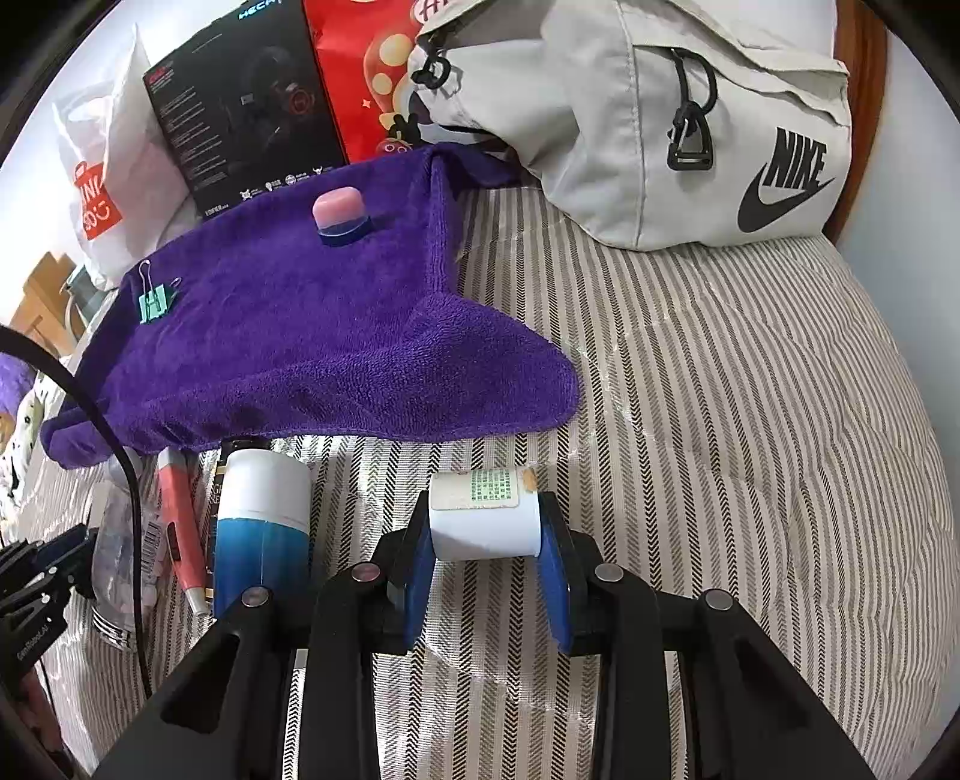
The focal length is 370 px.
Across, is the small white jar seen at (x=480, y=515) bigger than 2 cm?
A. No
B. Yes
B. Yes
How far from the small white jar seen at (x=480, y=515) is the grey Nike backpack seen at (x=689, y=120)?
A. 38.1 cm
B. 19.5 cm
B. 19.5 cm
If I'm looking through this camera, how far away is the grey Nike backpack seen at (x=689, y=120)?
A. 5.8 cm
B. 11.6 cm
B. 11.6 cm
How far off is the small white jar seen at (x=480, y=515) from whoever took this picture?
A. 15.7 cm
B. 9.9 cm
B. 9.9 cm
